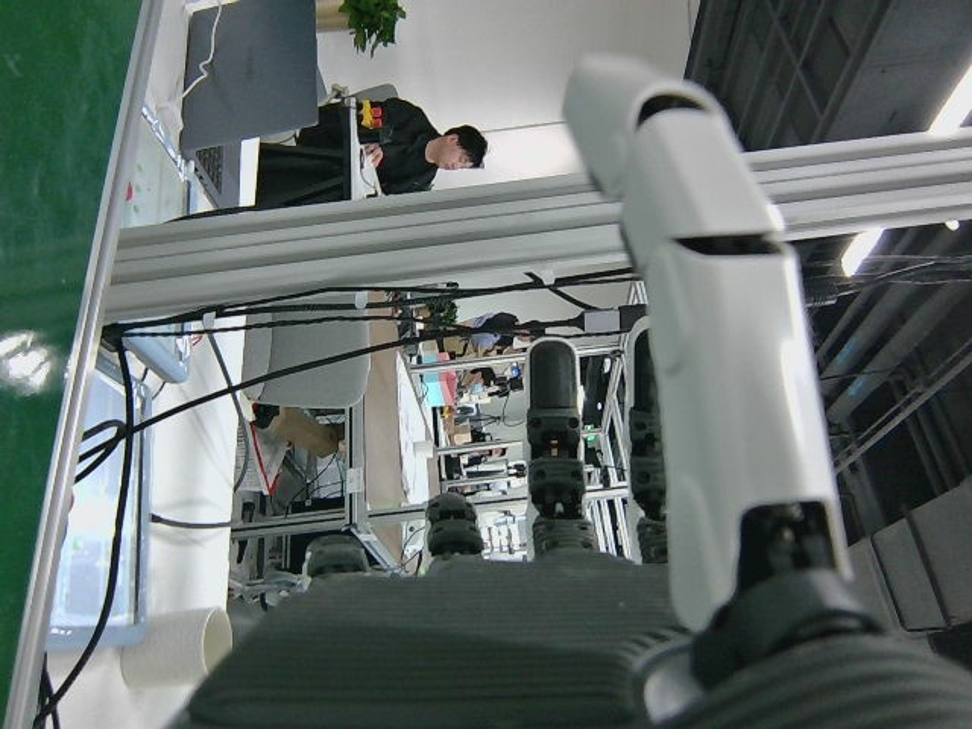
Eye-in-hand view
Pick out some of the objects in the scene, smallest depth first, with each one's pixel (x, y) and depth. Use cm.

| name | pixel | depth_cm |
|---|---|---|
| white paper roll | [176, 649] | 78.1 |
| gray laptop | [261, 79] | 113.7 |

